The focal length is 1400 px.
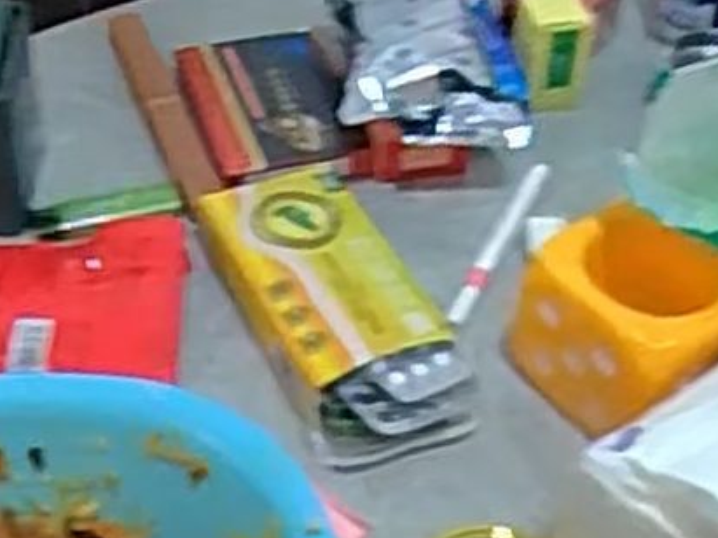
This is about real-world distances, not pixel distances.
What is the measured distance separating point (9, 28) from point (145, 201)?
12.2 cm

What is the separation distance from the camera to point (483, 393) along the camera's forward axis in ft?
2.205

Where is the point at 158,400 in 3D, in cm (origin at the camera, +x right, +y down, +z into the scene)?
(-7.8, 5.1, 54.2)

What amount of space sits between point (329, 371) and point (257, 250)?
9.0cm

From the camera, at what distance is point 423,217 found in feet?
2.611

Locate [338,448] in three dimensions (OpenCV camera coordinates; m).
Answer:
(-0.010, 0.081, 0.648)

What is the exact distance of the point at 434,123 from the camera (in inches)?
29.77

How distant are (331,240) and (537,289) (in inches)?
4.37

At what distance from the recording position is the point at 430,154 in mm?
791

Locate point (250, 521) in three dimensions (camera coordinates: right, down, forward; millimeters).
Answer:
(-42, 96, 537)

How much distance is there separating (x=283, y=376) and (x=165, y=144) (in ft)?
0.744

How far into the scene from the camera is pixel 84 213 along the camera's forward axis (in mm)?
759

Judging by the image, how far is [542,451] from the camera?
26.05 inches

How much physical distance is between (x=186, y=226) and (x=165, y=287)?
0.068 meters

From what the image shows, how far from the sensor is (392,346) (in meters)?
0.661

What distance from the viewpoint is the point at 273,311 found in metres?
0.682

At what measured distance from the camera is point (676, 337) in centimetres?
62.2
